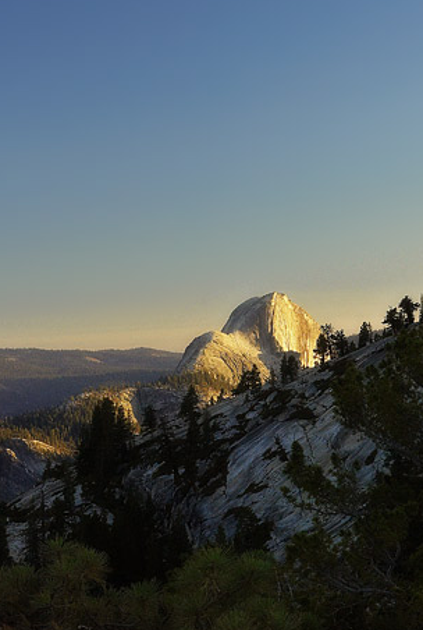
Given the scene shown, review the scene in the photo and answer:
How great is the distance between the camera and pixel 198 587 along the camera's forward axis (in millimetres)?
13123

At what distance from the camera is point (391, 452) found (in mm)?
20258

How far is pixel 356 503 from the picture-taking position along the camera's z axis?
19833 millimetres

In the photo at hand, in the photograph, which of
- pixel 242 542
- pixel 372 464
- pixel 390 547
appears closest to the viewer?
pixel 390 547

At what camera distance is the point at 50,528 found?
77.7 meters

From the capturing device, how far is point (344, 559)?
18.3 metres

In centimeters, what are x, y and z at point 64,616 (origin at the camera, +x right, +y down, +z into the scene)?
(-267, 553, 1289)

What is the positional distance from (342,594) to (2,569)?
923 cm

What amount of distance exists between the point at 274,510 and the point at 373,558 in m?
50.9

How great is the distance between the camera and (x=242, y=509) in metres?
69.3

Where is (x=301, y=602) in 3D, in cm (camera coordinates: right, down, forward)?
(250, 801, 1916)

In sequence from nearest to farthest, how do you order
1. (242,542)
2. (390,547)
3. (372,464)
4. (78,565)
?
(78,565)
(390,547)
(242,542)
(372,464)

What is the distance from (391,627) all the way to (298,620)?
17.2 feet

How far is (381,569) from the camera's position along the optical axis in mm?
18715

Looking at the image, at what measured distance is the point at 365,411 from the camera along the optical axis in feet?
65.9

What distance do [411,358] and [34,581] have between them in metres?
11.3

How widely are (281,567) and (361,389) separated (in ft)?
18.2

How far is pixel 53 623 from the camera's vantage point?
12.7 metres

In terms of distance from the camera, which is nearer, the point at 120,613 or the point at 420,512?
the point at 120,613

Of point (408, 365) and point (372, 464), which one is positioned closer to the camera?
point (408, 365)

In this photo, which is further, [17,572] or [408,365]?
[408,365]

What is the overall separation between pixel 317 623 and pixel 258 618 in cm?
384

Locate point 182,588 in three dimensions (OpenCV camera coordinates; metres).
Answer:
(-0.54, 5.27, 13.40)
